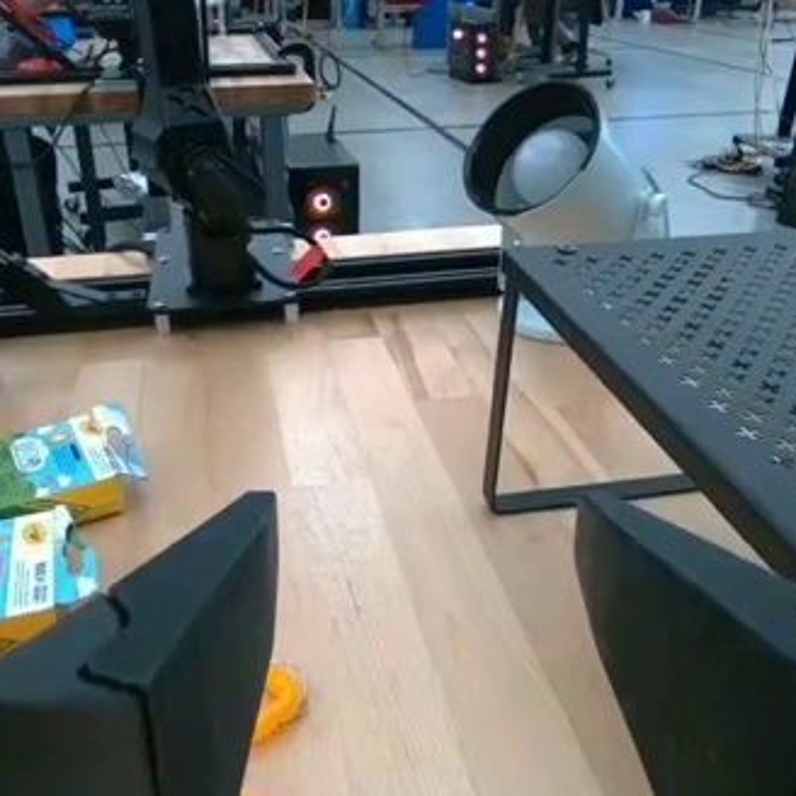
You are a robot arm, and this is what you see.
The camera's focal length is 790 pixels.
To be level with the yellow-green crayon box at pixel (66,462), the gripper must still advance 0.304 metres.
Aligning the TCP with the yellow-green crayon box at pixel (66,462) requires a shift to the left.
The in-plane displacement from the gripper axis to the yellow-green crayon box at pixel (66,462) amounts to 0.177 metres to the left and 0.136 metres down.
